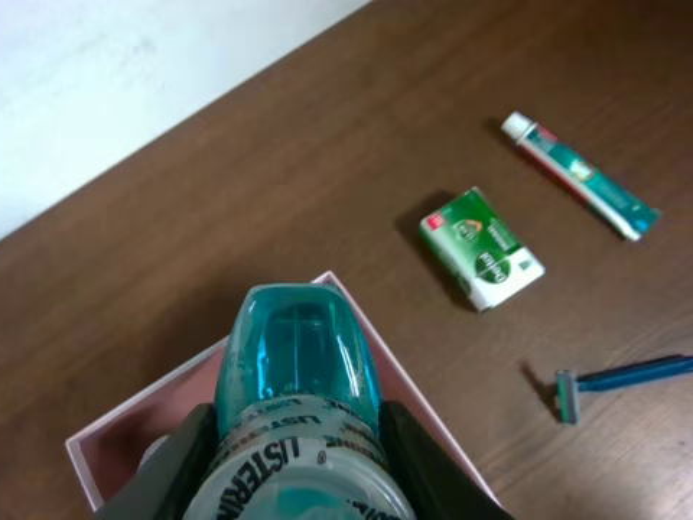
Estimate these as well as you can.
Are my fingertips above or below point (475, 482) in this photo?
above
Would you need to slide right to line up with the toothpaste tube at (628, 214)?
yes
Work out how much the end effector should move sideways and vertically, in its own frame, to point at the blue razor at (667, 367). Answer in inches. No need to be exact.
right: 11 in, down: 6 in
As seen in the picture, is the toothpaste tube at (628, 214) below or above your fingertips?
above
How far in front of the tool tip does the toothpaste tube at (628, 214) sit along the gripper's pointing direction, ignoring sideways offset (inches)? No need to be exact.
11 in
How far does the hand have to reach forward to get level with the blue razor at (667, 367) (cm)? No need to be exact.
21 cm
